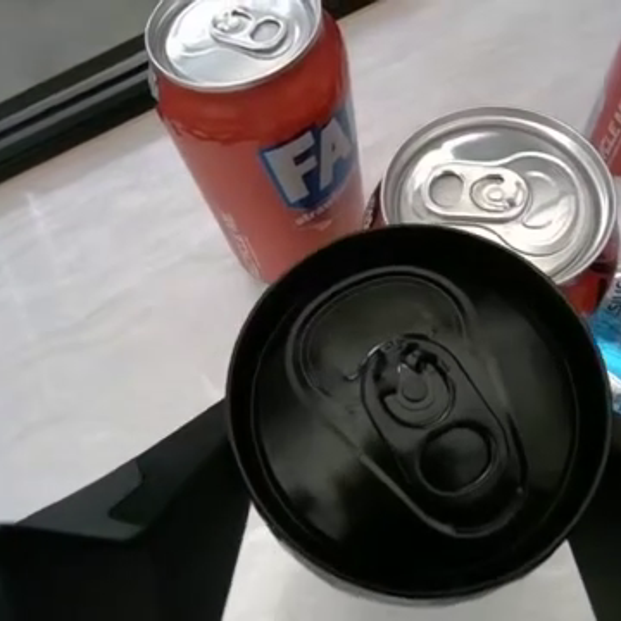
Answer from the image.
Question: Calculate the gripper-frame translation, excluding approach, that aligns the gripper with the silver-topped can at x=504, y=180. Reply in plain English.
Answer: Needs 3.1cm to the right and 4.0cm up to point at the silver-topped can at x=504, y=180.

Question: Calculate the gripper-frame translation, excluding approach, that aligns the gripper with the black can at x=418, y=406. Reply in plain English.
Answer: Needs 0.2cm to the right and 1.4cm up to point at the black can at x=418, y=406.

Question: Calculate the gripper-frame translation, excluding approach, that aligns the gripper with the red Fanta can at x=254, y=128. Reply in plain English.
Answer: Needs 3.5cm to the left and 5.1cm up to point at the red Fanta can at x=254, y=128.

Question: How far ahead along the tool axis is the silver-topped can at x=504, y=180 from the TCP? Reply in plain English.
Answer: 4.3cm in the pointing direction.

